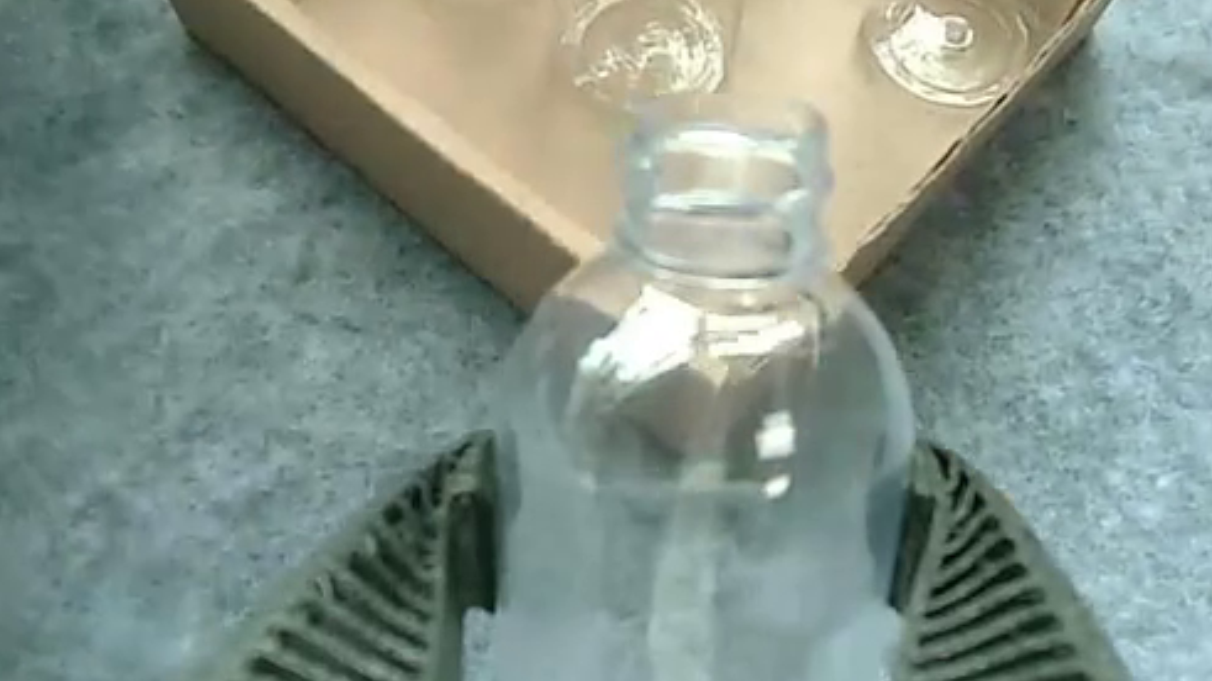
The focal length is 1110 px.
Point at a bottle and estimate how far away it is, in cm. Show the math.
Pixel: (677, 608)
Edges: (505, 465), (904, 481)
Span in the image = √((904 - 505)² + (481 - 465)²) = 399 px
Actual span ≈ 4.2 cm
Depth = focal length × actual span / span in the image = 1110 × 4.2 / 399 = 11.7 cm
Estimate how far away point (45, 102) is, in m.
0.23
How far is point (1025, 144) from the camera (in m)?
0.25
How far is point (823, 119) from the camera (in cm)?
24.6
